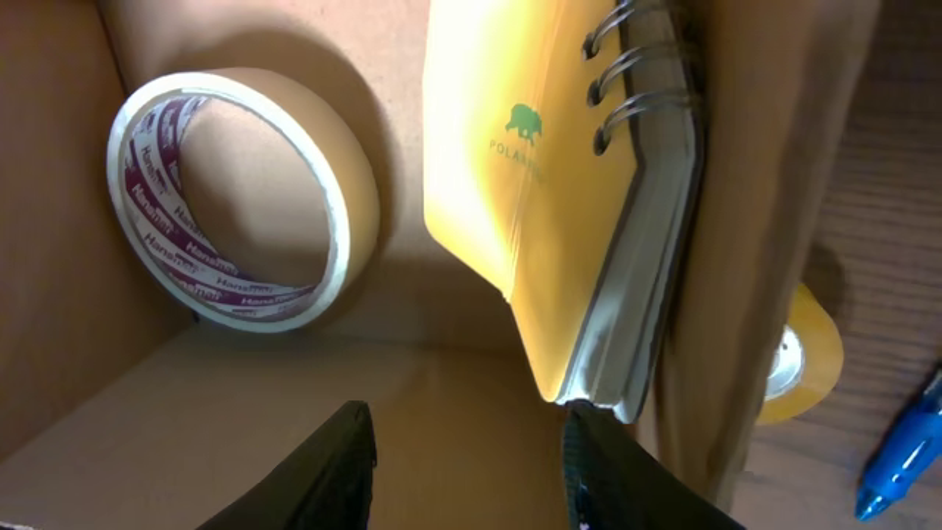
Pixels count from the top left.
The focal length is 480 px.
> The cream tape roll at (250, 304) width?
87 millimeters
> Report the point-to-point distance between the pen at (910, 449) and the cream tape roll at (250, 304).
237 millimeters
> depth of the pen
159 millimeters
